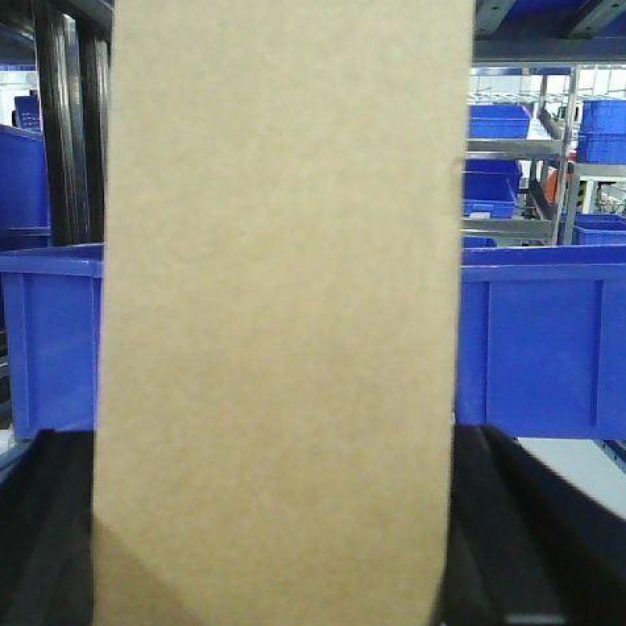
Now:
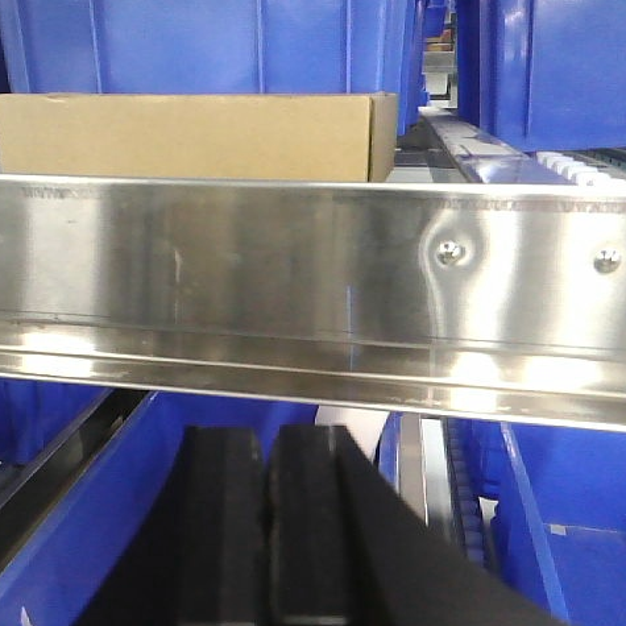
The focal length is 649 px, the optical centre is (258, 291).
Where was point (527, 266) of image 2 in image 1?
out of view
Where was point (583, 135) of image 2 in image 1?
[536, 423]
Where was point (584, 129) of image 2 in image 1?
[537, 419]
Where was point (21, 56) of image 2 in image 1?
[22, 344]
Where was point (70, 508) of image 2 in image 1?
out of view
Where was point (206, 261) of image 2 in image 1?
out of view
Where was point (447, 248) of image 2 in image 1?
out of view
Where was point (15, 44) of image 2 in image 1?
[17, 334]
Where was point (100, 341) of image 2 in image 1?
out of view
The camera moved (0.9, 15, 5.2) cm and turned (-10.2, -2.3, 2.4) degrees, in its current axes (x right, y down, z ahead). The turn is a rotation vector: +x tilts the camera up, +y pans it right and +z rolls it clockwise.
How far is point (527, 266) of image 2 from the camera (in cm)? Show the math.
Same point in image 1: out of view, so can't triangulate
Depth: about 25.7 cm
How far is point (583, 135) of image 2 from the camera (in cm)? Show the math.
Same point in image 1: (536, 423)
Lens distortion: small
Without the rotation = (536, 423) rotated by (10.2, 2.3, -2.4) degrees = (565, 295)
Parallax in y = 295 - 135 = 160 px
Pixels from centre = 295 - 291 = 4 px
Depth = (focal length * move down - pixels from centre * move ahead) / parallax = (649 * 15 - 4 * 5.2) / 160 = (9735 - 20.8) / 160 = 9714.2 / 160 = 60.7 cm
